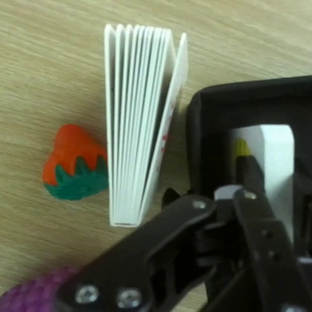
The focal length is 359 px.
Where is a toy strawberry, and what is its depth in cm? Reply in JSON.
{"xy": [75, 163], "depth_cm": 21.1}
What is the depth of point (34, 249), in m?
0.254
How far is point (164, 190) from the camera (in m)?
0.258
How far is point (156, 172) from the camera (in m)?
0.173
